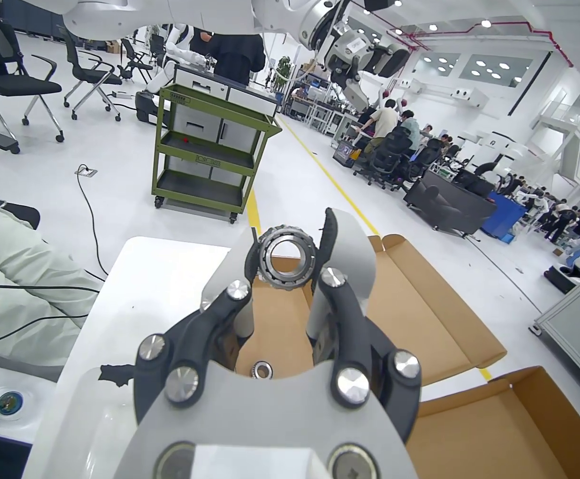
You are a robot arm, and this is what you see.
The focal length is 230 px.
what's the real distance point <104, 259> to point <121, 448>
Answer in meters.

Around 1.096m, point to point.

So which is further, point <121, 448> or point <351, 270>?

Point <121, 448>, I'd say.

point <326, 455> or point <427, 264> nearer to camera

Point <326, 455>, I think.

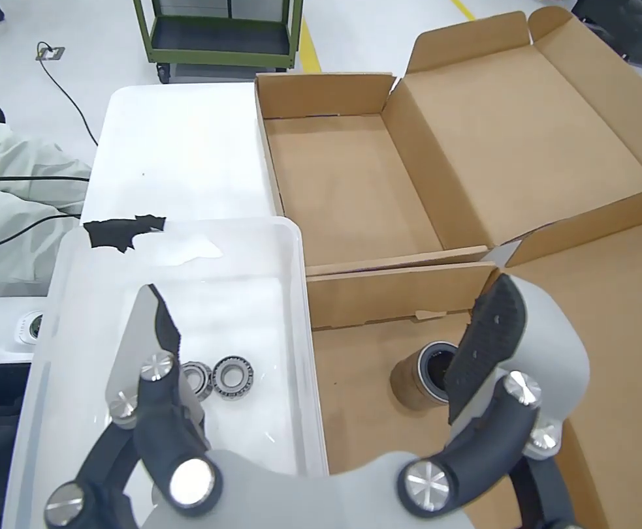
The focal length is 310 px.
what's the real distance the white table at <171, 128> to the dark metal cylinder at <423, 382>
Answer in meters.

Around 0.476m, point to point.

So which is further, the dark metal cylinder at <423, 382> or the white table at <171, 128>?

The white table, I'd say.

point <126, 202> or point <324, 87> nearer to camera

Point <126, 202>, I think.

